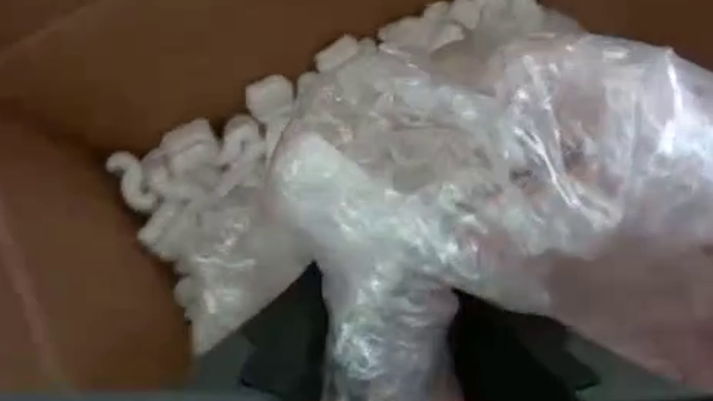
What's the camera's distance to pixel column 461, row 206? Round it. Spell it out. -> eight centimetres
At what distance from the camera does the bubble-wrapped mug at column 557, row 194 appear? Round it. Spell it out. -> eight centimetres
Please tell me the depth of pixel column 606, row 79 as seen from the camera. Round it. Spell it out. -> eight centimetres
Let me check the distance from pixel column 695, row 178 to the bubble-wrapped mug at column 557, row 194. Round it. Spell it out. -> two centimetres
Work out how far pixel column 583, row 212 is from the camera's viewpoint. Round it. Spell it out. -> eight centimetres
